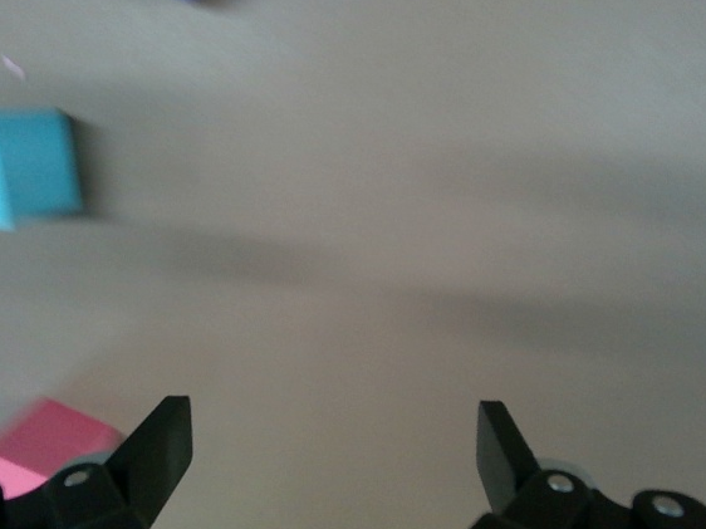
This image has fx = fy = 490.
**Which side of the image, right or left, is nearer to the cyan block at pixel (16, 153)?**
left

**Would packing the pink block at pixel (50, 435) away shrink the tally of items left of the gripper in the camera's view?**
yes

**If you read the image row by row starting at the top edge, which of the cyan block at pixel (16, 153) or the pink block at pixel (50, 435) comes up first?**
the cyan block

